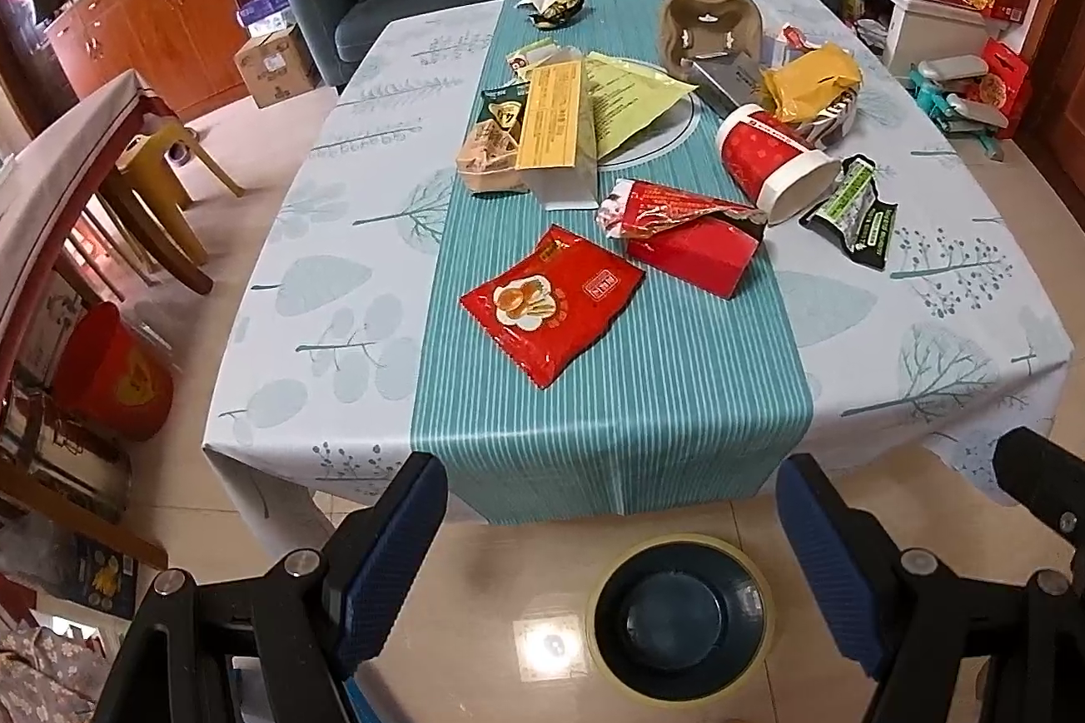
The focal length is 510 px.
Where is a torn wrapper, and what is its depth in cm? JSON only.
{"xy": [655, 207], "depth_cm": 35.4}
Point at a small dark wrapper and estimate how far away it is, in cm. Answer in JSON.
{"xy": [559, 7], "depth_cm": 64.1}
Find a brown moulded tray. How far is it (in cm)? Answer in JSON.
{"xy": [711, 23], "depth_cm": 53.2}
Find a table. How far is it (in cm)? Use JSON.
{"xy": [944, 368], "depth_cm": 32.2}
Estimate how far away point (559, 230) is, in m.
0.40
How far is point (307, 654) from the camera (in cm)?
6.1
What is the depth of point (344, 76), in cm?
187.4
